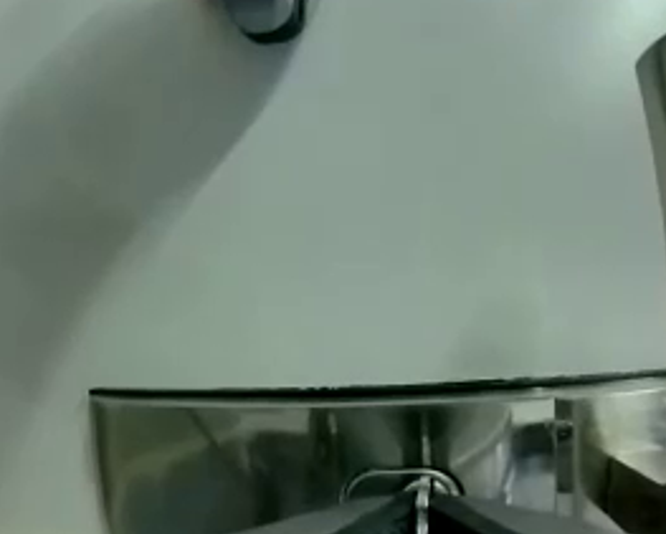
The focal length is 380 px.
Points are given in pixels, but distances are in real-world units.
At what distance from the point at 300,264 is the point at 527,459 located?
0.11m

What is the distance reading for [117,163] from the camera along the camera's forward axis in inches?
6.93

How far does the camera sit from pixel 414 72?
0.501 feet

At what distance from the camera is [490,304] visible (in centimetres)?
12.6

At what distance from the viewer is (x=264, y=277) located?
147 mm

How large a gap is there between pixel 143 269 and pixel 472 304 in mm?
133

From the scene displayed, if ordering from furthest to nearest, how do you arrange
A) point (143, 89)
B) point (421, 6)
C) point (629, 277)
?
point (143, 89)
point (421, 6)
point (629, 277)

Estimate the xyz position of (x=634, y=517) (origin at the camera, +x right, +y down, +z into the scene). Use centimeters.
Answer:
(9.0, 7.7, 7.8)

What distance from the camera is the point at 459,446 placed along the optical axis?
0.11 meters

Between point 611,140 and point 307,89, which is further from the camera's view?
point 307,89

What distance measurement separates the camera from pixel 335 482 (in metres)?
0.13

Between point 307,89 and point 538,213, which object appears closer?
point 538,213

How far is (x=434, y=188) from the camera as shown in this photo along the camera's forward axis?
0.459 ft

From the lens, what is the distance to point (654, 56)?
7.2 cm

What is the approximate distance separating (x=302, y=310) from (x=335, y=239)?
29mm

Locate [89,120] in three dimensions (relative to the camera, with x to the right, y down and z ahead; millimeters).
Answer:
(-126, -76, 187)

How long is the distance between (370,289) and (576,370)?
8.0 centimetres

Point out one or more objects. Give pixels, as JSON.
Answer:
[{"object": "keyhole", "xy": [388, 489]}]
